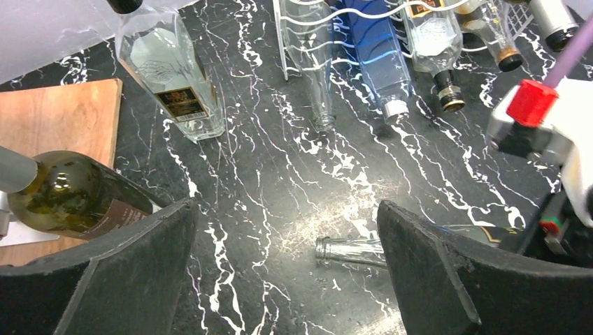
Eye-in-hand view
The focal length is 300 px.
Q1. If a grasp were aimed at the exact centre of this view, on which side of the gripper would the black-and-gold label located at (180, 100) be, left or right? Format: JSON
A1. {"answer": "left"}

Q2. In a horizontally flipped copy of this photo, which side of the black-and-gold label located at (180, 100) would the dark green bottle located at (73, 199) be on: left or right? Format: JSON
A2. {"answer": "right"}

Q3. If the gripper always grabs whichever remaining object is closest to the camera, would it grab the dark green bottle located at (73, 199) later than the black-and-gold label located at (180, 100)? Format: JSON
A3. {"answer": "no"}

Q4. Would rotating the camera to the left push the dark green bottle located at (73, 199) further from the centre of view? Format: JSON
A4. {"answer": "no"}

